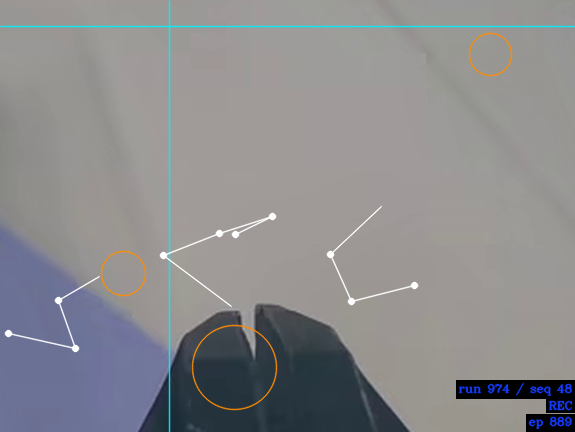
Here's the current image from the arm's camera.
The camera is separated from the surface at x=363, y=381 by 0.075 m.
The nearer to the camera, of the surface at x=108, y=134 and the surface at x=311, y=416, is the surface at x=311, y=416.
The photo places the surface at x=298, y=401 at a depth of 0.070 m.
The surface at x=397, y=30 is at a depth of 0.440 m.
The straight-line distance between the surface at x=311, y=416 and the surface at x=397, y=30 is 0.398 m.
